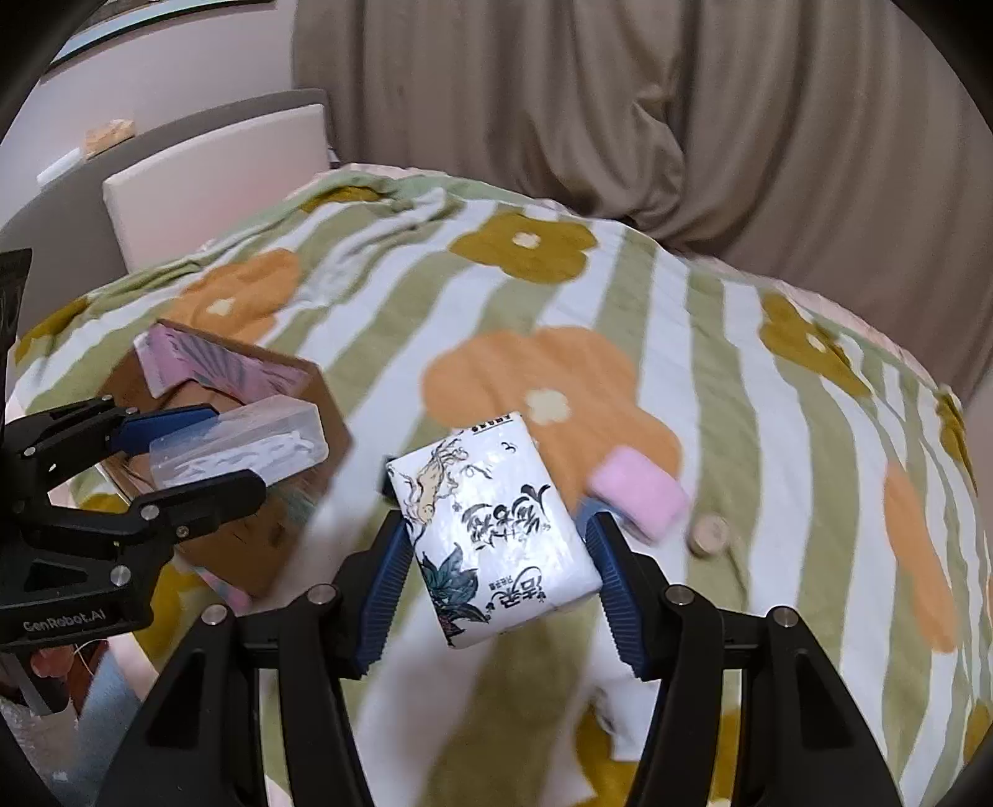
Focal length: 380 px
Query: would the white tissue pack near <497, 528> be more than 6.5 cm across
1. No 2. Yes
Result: 1
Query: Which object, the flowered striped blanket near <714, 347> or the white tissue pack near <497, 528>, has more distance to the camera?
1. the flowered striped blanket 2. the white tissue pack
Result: 1
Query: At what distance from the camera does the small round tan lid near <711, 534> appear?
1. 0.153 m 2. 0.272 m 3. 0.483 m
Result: 2
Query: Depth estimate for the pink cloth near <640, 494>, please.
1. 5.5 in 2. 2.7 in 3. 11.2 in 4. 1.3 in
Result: 3
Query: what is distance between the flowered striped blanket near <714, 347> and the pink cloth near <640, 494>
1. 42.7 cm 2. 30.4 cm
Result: 2
